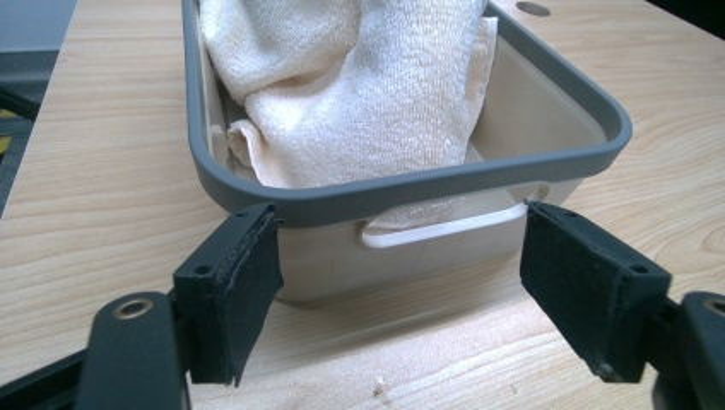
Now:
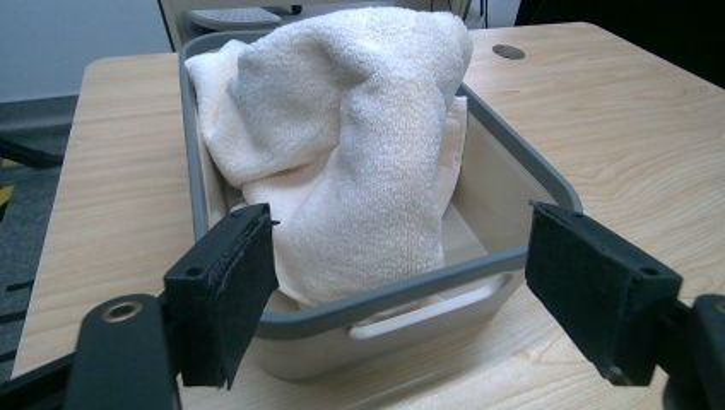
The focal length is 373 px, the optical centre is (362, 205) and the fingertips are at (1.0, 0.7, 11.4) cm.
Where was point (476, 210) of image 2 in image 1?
[498, 152]
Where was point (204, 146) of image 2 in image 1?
[204, 48]
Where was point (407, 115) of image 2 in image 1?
out of view
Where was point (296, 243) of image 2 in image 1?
[303, 145]
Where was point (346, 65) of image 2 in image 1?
out of view
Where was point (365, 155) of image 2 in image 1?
[389, 38]
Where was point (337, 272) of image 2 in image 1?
[349, 175]
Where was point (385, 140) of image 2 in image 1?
[414, 19]
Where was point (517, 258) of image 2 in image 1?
[556, 163]
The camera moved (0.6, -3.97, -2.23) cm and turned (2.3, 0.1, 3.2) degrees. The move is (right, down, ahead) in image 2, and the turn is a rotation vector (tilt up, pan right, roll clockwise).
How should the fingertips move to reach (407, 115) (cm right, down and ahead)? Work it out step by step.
Same point in image 1: out of view, so can't triangulate
Estimated depth ~ 17.5 cm
Right of the camera = (x - centre x) * depth / focal length = (407 - 362) * 17.5 / 373 = 2.1 cm
Down from the camera = (y - centre y) * depth / focal length = (115 - 205) * 17.5 / 373 = -4.2 cm
Offset = (right, down, depth) - fingertips = (2.1, -4.2, 17.5) - (1.0, 0.7, 11.4) = (1.1, -4.9, 6.1) cm
Would closing now pinch that exact spot? no
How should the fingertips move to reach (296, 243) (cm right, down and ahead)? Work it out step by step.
Same point in image 1: (303, 145)
Lens distortion: small
Without the rotation = (303, 145) rotated by (-2.3, -0.1, -3.2) degrees = (300, 164)
Shift in y = 164 - 243 = -79 px
Pixels from centre = 164 - 205 = -41 px
Depth = (focal length * move down - pixels from centre * move ahead) / shift = (373 * (-3.97) - (-41) * (-2.23)) / (-79) = (-1480.81 - 91.43) / (-79) = -1572.24 / (-79) = 19.9 cm
Right of the camera = (x - centre x) * depth / focal length = (296 - 362) * 19.9 / 373 = -3.5 cm
Down from the camera = (y - centre y) * depth / focal length = (243 - 205) * 19.9 / 373 = 2.0 cm
Offset = (right, down, depth) - fingertips = (-3.5, 2.0, 19.9) - (1.0, 0.7, 11.4) = (-4.5, 1.3, 8.5) cm
Would closing now pinch that exact spot? no
